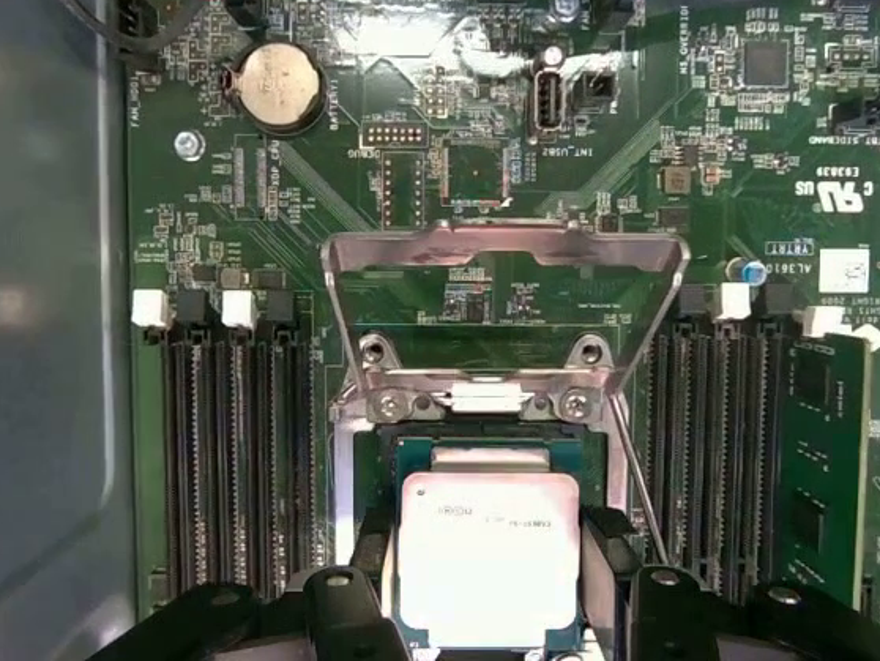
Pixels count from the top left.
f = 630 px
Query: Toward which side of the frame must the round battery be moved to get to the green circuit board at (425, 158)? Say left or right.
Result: right
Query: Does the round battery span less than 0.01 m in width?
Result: no
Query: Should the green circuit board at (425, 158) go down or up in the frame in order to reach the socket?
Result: down
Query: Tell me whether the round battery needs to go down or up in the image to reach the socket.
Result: down
